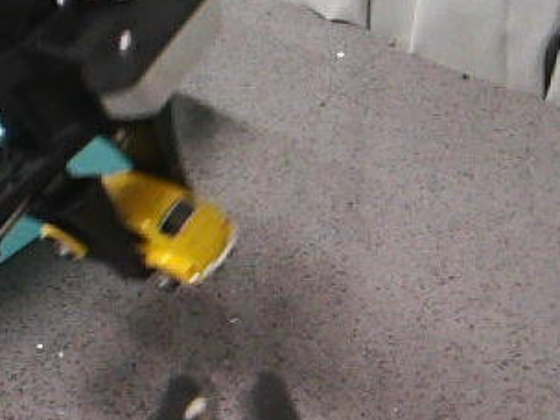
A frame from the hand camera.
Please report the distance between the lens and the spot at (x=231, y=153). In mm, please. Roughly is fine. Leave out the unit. 657
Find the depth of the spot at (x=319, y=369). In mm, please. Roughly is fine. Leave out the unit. 515
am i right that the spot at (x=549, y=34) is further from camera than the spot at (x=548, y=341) yep
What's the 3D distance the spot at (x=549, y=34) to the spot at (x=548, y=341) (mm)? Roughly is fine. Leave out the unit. 244
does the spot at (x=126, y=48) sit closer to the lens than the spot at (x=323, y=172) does yep
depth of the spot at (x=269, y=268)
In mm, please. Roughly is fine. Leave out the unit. 573
